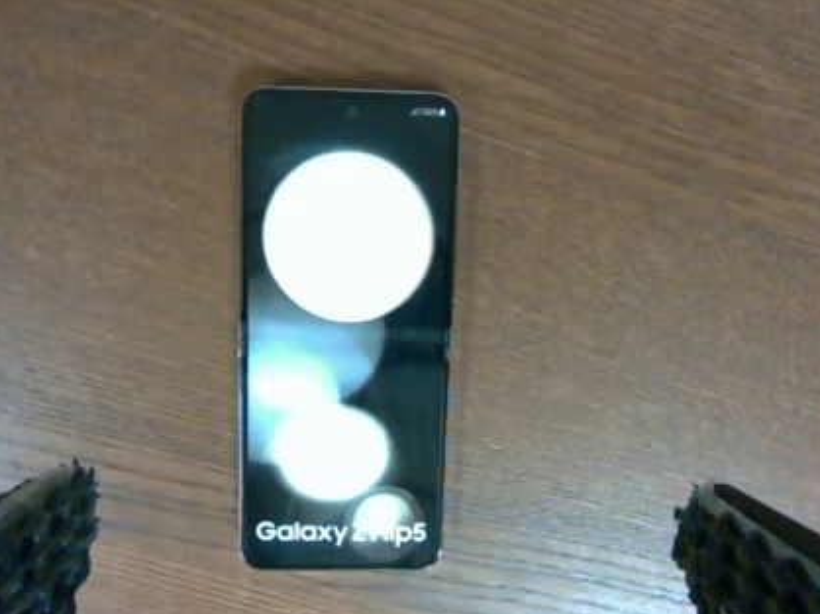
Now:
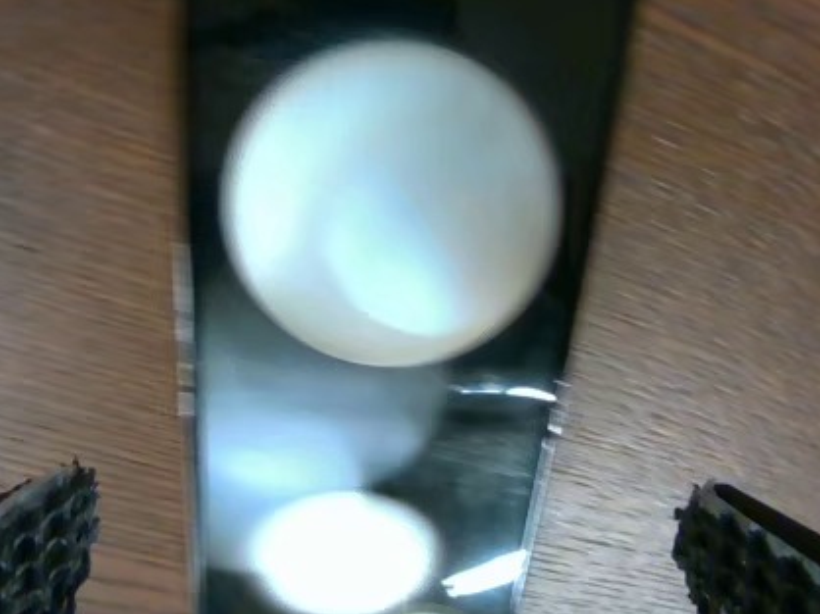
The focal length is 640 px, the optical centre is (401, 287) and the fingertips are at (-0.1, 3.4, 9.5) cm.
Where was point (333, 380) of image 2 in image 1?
[321, 332]
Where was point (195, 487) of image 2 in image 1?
[241, 410]
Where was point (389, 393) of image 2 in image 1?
[353, 340]
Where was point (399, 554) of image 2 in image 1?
[365, 448]
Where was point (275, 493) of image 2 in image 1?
[288, 407]
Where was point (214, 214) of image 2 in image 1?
[256, 239]
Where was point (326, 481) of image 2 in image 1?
[318, 398]
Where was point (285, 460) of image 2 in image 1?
[294, 384]
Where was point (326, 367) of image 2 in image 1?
[316, 324]
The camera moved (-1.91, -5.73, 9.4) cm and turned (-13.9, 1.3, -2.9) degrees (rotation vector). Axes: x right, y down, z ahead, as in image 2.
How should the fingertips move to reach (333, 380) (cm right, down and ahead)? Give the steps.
In image 1: (321, 332)
Lens distortion: small
Without the rotation = (321, 332) rotated by (13.9, -1.3, 2.9) degrees = (307, 171)
Disparity in y = 171 − 380 = -209 px
Pixels from centre = 171 − 287 = -116 px
Depth = (focal length × move down − pixels from centre × move ahead) ÷ disparity = (640 × (-5.73) − (-116) × 9.4) ÷ (-209) = (-3667.2 − (-1090.4)) ÷ (-209) = -2576.8 ÷ (-209) = 12.3 cm
Right of the camera = (x − centre x) × depth ÷ focal length = (333 − 401) × 12.3 ÷ 640 = -1.3 cm
Down from the camera = (y − centre y) × depth ÷ focal length = (380 − 287) × 12.3 ÷ 640 = 1.8 cm
Offset = (right, down, depth) − fingertips = (-1.3, 1.8, 12.3) − (-0.1, 3.4, 9.5) = (-1.2, -1.6, 2.8) cm
Is that point where the fingertips would close? no
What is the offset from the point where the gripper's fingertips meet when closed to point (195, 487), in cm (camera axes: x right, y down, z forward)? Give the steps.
In image 1: (241, 410)
Lens distortion: small
Without the rotation = (241, 410) rotated by (13.9, -1.3, 2.9) degrees = (226, 245)
Disparity in y = 245 − 487 = -242 px
Pixels from centre = 245 − 287 = -42 px
Depth = (focal length × move down − pixels from centre × move ahead) ÷ disparity = (640 × (-5.73) − (-42) × 9.4) ÷ (-242) = (-3667.2 − (-394.8)) ÷ (-242) = -3272.4 ÷ (-242) = 13.5 cm
Right of the camera = (x − centre x) × depth ÷ focal length = (195 − 401) × 13.5 ÷ 640 = -4.3 cm
Down from the camera = (y − centre y) × depth ÷ focal length = (487 − 287) × 13.5 ÷ 640 = 4.2 cm
Offset = (right, down, depth) − fingertips = (-4.3, 4.2, 13.5) − (-0.1, 3.4, 9.5) = (-4.2, 0.8, 4.0) cm
Is that point where the fingertips would close? no
